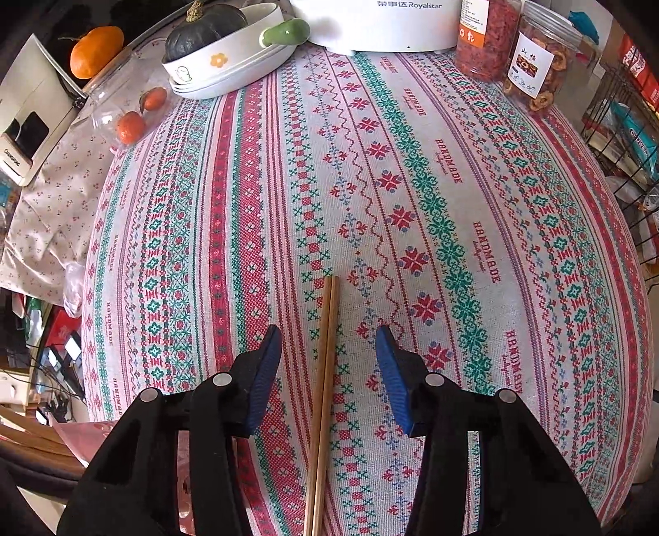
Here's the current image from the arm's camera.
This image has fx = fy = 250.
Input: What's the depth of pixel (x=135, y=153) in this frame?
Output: 0.228 m
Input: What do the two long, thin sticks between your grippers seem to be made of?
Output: Wood or bamboo
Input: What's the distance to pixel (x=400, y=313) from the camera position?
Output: 0.132 m
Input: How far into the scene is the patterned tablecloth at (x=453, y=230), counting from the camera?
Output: 0.140 m
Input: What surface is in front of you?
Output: It is a rounded table covered with a colourful striped, folk-patterned cloth.
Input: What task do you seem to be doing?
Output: Picking up or handling chopsticks
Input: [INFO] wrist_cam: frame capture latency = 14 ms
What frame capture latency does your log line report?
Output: 14 ms
